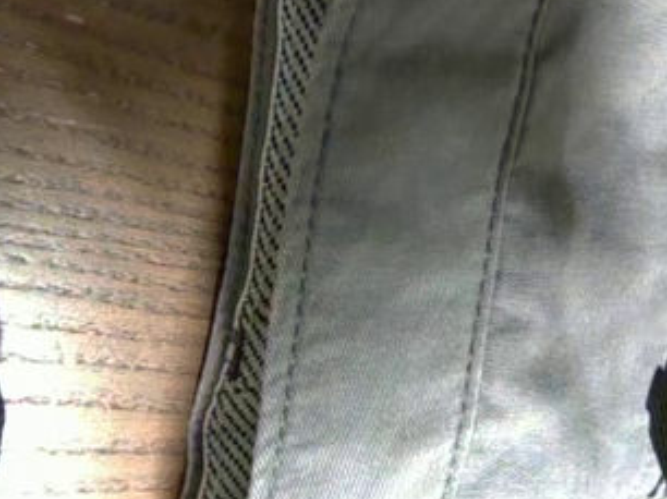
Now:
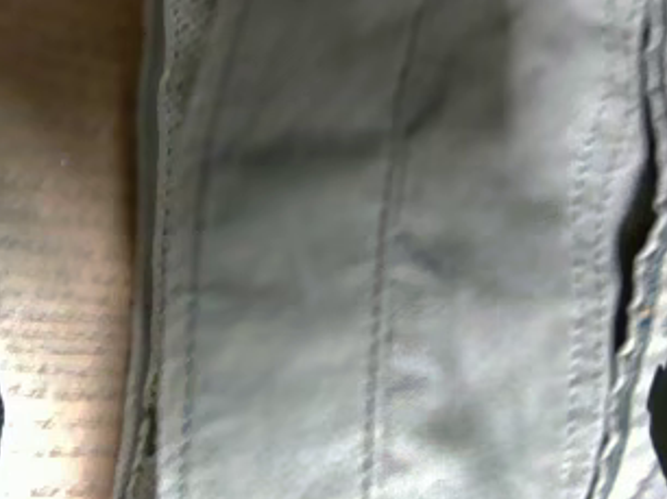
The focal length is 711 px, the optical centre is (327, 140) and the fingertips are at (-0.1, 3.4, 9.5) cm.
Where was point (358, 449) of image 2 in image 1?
[458, 390]
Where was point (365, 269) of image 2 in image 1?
[483, 201]
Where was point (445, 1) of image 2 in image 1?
out of view
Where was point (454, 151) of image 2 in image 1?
[581, 85]
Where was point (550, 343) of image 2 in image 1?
[653, 301]
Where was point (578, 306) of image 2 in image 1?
out of view
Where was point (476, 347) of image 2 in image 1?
[582, 296]
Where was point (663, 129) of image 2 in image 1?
out of view
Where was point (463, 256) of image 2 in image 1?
[579, 198]
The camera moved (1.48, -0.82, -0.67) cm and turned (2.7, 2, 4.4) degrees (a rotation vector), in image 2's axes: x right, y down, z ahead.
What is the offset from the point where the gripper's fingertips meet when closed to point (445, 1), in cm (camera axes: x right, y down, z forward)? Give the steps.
In image 1: out of view, so can't triangulate
Depth by eye: about 13.8 cm
Right of the camera = (x - centre x) * depth / focal length = (445 - 327) * 13.8 / 711 = 2.3 cm
Down from the camera = (y - centre y) * depth / focal length = (1 - 140) * 13.8 / 711 = -2.7 cm
From the fingertips = (right, down, depth) - fingertips = (2.3, -2.7, 13.8) - (-0.1, 3.4, 9.5) = (2.4, -6.1, 4.3) cm
Between the fingers? no
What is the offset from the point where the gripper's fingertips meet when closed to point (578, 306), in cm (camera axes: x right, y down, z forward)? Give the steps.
In image 1: out of view, so can't triangulate
Depth by eye: about 16.3 cm
Right of the camera = (x - centre x) * depth / focal length = (578 - 327) * 16.3 / 711 = 5.8 cm
Down from the camera = (y - centre y) * depth / focal length = (306 - 140) * 16.3 / 711 = 3.8 cm
From the fingertips = (right, down, depth) - fingertips = (5.8, 3.8, 16.3) - (-0.1, 3.4, 9.5) = (5.9, 0.4, 6.8) cm
Between the fingers? no
